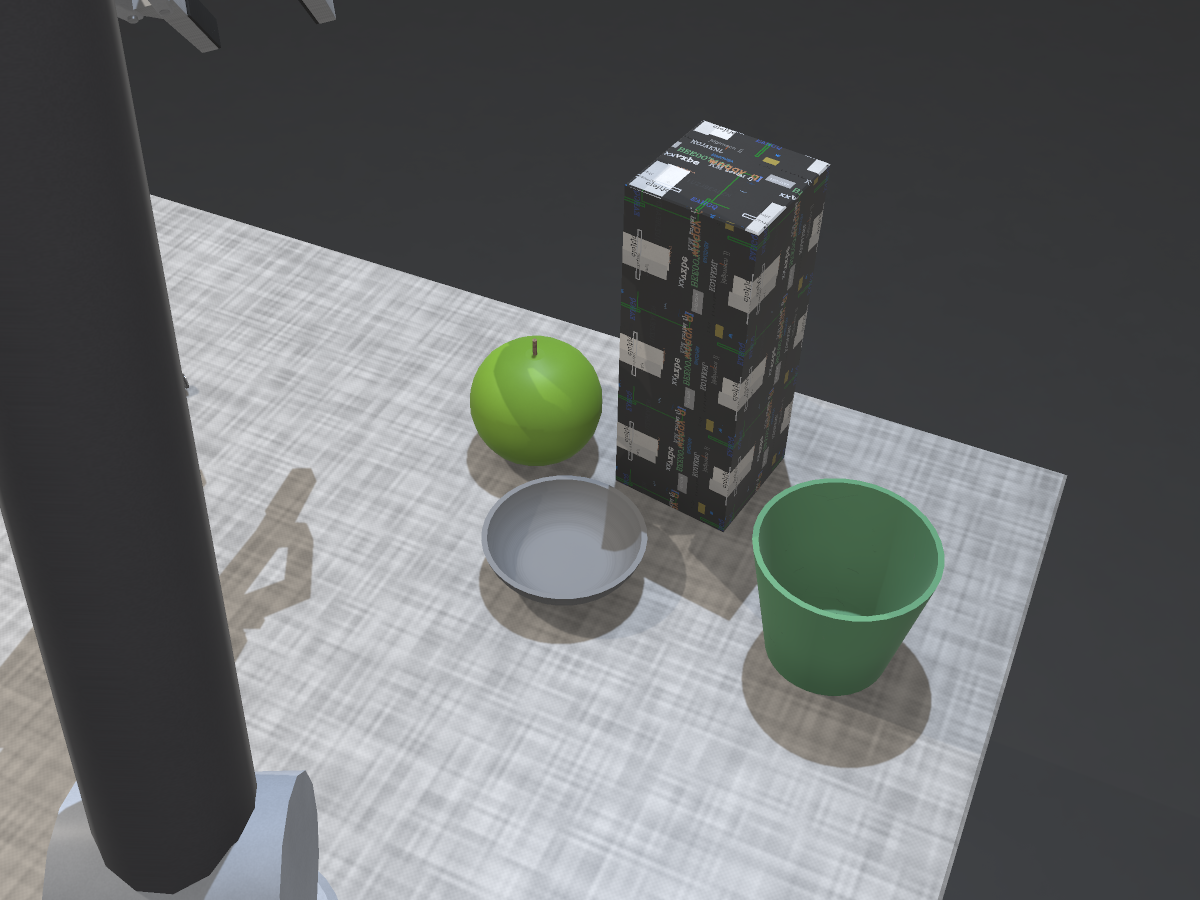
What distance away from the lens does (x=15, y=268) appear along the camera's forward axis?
0.32 m

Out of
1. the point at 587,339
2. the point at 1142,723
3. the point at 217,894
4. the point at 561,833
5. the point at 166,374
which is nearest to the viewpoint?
the point at 166,374

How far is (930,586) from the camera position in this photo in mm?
598

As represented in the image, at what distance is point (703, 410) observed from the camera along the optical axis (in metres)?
0.67

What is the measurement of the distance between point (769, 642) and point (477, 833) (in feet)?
0.56

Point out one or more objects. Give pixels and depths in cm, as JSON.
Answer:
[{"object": "bowl", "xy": [564, 539], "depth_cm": 71.2}]

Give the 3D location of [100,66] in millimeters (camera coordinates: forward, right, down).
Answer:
(314, -121, -93)

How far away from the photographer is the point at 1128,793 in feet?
4.53

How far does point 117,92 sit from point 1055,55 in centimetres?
255.5

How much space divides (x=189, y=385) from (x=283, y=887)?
43.4 cm

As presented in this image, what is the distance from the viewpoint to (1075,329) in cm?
194.3

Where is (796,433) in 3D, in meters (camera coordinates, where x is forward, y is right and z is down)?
(0.781, 0.118, -0.010)

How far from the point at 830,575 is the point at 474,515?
0.20 meters

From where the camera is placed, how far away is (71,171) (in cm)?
31.5

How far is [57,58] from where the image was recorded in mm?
303

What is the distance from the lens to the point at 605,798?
603mm

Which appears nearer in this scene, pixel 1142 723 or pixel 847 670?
pixel 847 670

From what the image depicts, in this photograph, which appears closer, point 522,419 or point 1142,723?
point 522,419
